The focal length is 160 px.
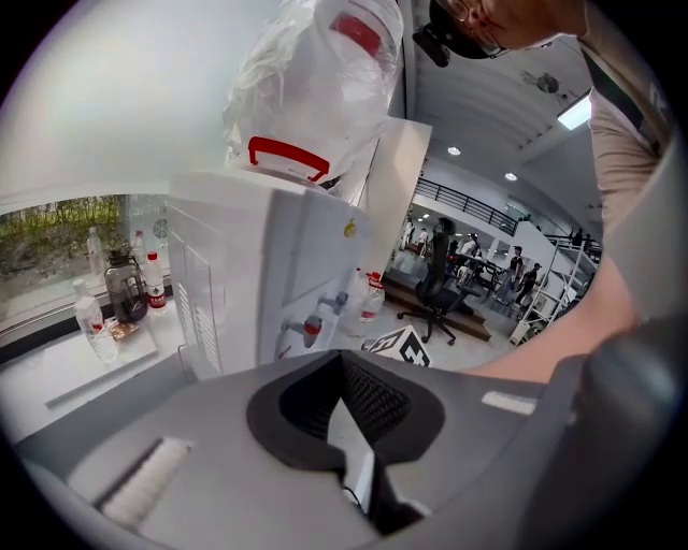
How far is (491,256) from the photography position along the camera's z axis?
18.107ft

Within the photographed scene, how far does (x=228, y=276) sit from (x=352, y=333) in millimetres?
1231

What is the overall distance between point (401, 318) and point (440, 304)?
457 millimetres

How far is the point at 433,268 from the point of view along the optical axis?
146.9 cm

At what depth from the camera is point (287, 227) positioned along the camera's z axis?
0.116 metres

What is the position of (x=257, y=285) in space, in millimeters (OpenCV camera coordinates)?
(-66, 9, 119)

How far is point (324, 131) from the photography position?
0.168 meters

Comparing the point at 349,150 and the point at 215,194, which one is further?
the point at 349,150

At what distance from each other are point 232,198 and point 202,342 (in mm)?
257

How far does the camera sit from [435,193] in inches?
239.71

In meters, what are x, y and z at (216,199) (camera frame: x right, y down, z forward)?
(-0.112, -0.067, 0.116)

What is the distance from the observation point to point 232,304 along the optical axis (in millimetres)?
138

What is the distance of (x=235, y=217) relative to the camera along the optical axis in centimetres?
10.9

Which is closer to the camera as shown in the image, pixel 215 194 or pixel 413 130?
pixel 215 194

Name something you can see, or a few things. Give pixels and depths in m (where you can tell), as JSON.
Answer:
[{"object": "white counter", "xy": [86, 365]}, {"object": "office chair", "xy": [434, 301], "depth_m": 1.458}]

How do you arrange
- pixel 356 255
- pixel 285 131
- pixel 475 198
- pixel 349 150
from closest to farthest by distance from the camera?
pixel 285 131, pixel 349 150, pixel 356 255, pixel 475 198

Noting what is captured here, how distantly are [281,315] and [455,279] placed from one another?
2.106m

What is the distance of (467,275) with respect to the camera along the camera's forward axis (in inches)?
145.44
